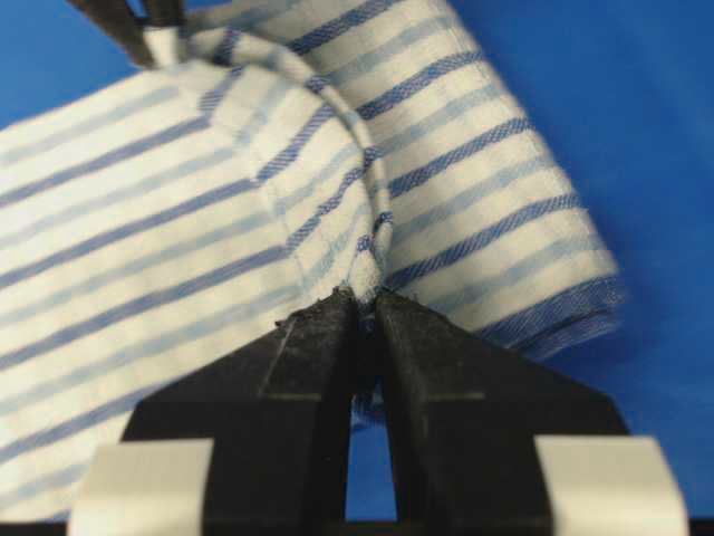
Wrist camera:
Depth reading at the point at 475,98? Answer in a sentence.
The point at 475,98 appears at a camera distance of 0.204 m.
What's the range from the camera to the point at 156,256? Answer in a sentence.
The estimated depth of the point at 156,256 from the camera is 0.205 m.
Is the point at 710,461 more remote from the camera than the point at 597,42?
no
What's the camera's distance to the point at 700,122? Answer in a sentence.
The camera's distance to the point at 700,122 comes out to 0.226 m.
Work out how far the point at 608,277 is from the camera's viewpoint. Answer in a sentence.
The estimated depth of the point at 608,277 from the camera is 0.197 m.
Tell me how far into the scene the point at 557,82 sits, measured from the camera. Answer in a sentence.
Measured from the camera, the point at 557,82 is 0.236 m away.
